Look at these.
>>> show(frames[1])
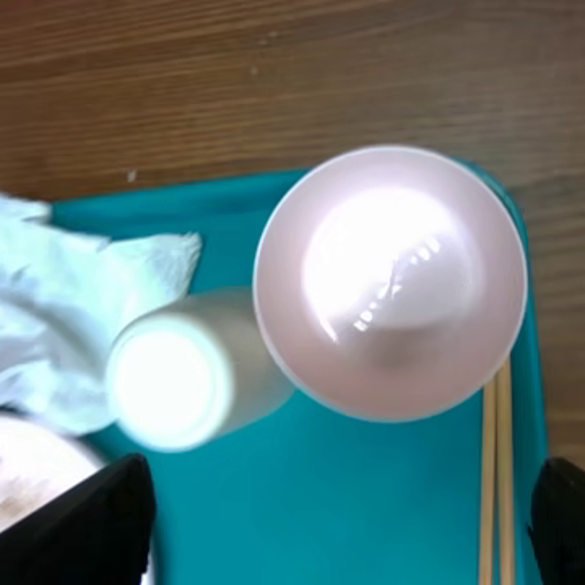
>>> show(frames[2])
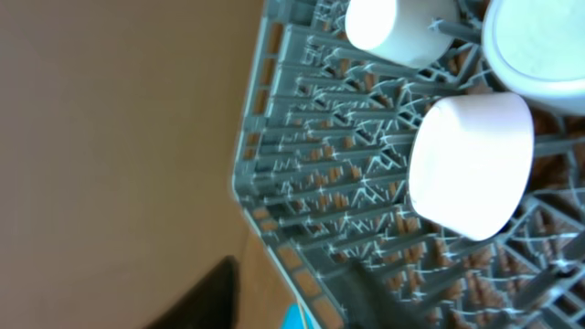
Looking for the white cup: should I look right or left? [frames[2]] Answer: right
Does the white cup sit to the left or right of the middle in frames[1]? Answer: left
